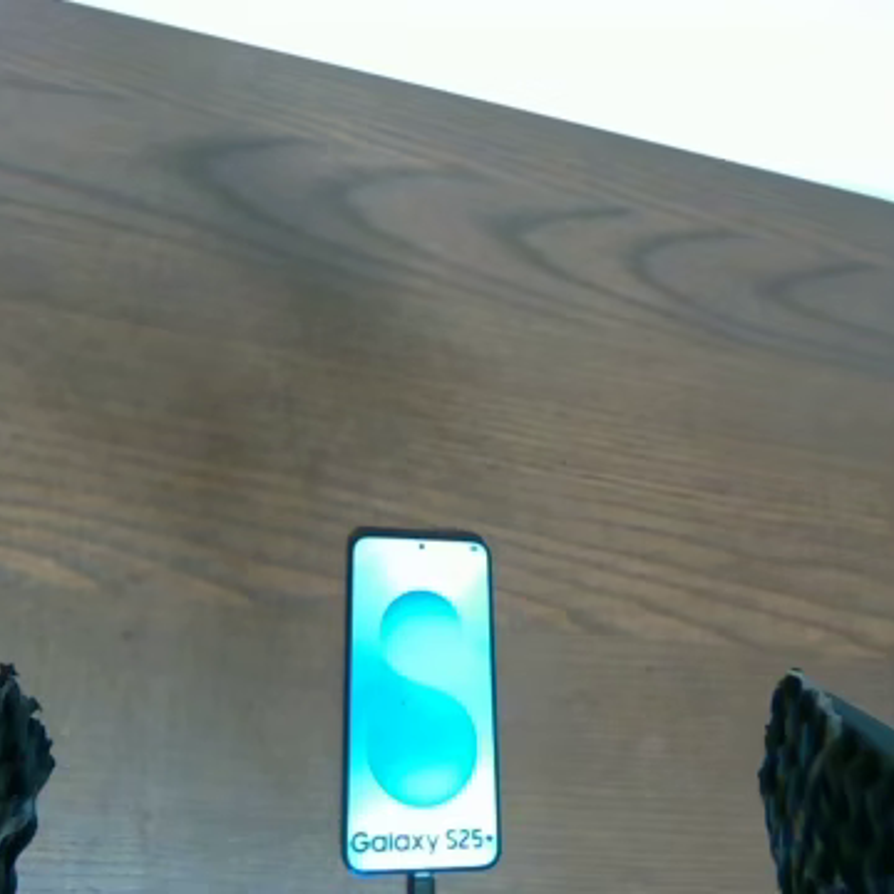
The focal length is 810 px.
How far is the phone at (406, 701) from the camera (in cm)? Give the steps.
Real size: about 7.5 cm
Edges: (346, 701), (495, 701)
Size in the image = 495 - 346 = 149 px
Distance from the camera = focal length * real size / size in the image = 810 * 7.5 / 149 = 40.8 cm
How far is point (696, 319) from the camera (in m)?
0.53
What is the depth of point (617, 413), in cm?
49.2
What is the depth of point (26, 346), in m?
0.41
